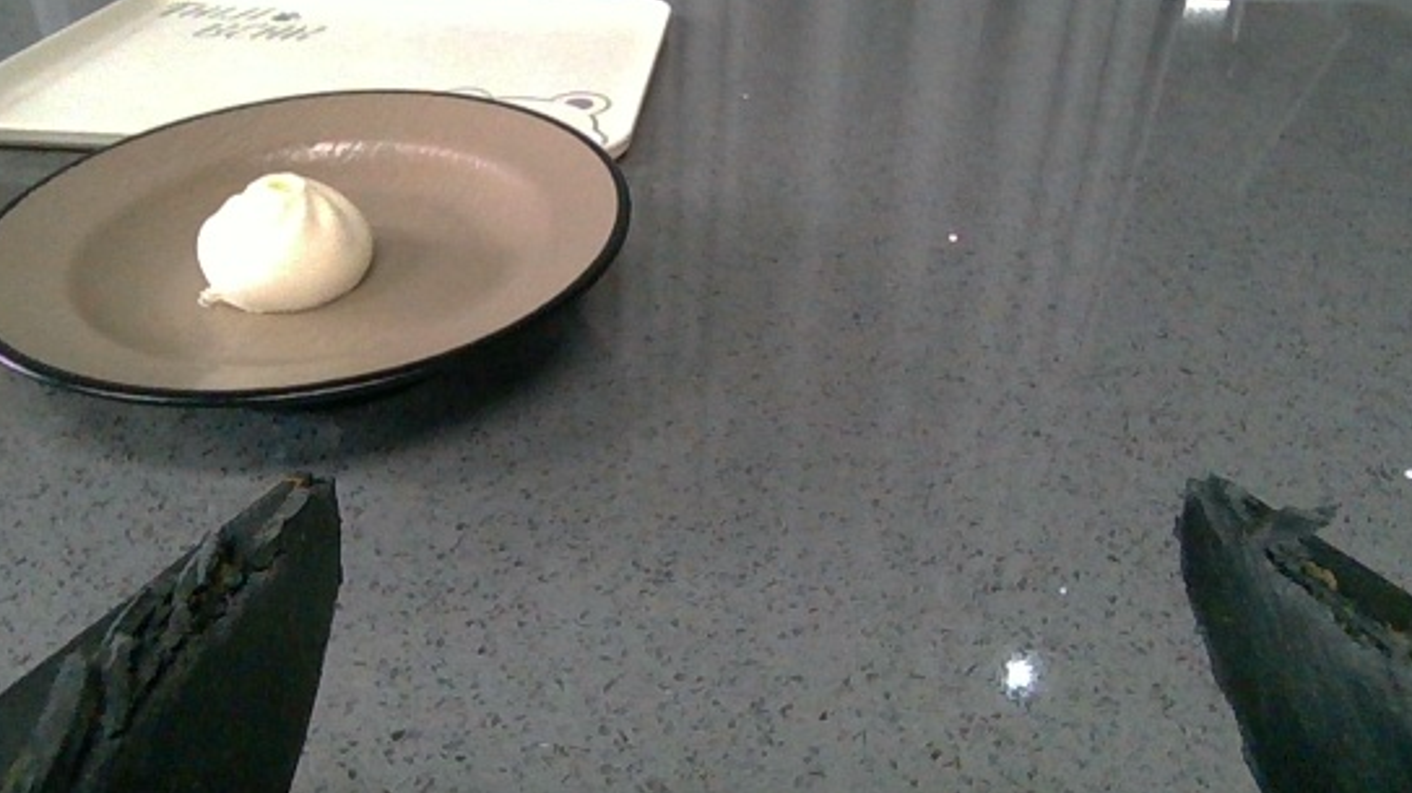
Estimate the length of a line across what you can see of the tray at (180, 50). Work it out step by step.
Actual size ≈ 38.3 cm
Edges: (4, 61), (652, 70)
Apparent size = √((652 - 4)² + (70 - 61)²) = 648 px
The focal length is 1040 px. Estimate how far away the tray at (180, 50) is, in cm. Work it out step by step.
Depth = focal length × actual size / apparent size = 1040 × 38.3 / 648 = 61.5 cm
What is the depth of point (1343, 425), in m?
0.340
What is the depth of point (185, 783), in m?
0.074
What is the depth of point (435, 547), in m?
0.294
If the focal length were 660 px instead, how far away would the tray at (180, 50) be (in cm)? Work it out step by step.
Depth = focal length × actual size / apparent size = 660 × 38.3 / 648 = 39.0 cm
